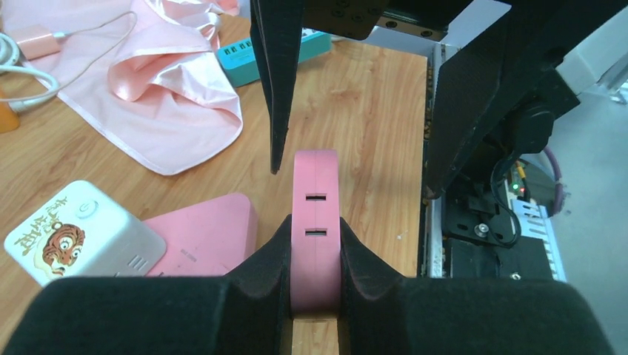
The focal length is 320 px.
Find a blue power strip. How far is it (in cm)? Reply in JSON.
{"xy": [236, 57], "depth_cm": 42.1}
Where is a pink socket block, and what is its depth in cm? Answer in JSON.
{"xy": [315, 259], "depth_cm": 10.1}
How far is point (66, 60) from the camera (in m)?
0.425
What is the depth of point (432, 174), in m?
0.167
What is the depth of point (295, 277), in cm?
9.3
